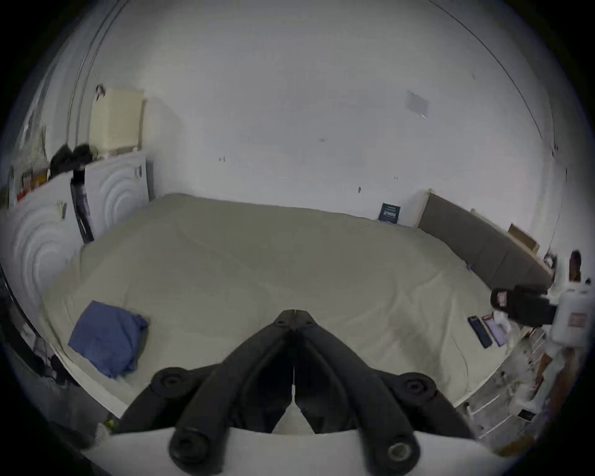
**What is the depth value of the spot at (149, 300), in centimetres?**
~33.5 cm.

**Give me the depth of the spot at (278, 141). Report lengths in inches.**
~39.9 in.

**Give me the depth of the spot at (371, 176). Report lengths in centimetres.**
~113.7 cm.

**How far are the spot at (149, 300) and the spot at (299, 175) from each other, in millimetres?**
~1060 mm.

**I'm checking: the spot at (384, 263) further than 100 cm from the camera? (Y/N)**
N.

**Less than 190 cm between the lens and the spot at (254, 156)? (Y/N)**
Y.

